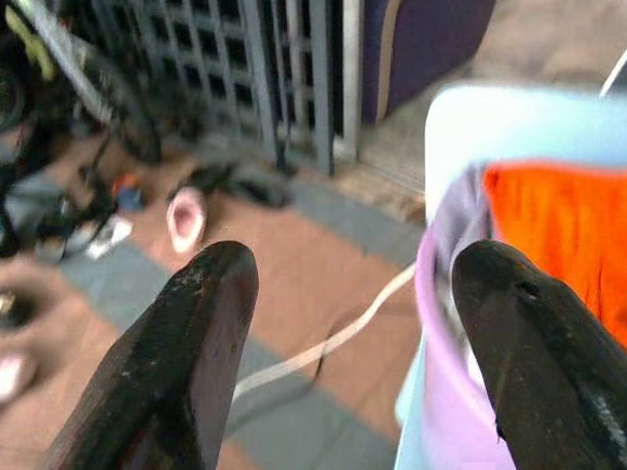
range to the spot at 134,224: 1.3 m
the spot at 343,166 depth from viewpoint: 1.4 m
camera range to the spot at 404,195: 1.2 m
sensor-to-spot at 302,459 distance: 0.8 m
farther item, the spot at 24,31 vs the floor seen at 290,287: the spot at 24,31
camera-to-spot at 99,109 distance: 1.4 m
